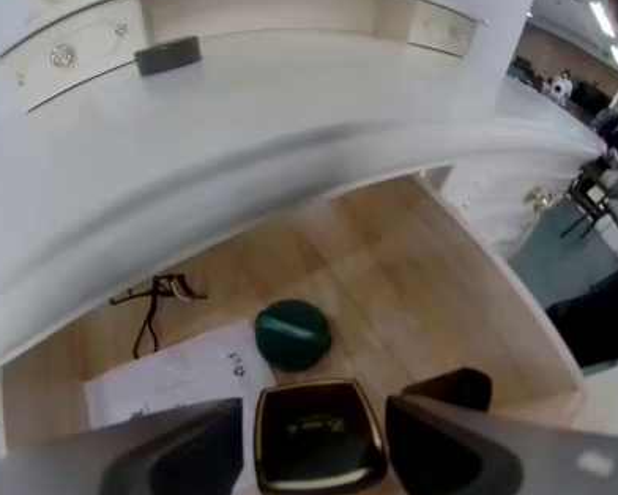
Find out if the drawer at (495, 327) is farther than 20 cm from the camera Nope.
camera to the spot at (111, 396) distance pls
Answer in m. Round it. ~0.12 m.
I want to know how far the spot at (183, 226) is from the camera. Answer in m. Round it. ~0.07 m.
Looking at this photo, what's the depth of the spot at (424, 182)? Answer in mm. ~164 mm.
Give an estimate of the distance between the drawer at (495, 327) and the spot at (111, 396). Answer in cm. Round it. ~28 cm.
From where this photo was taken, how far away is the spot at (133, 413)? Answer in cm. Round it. ~12 cm.
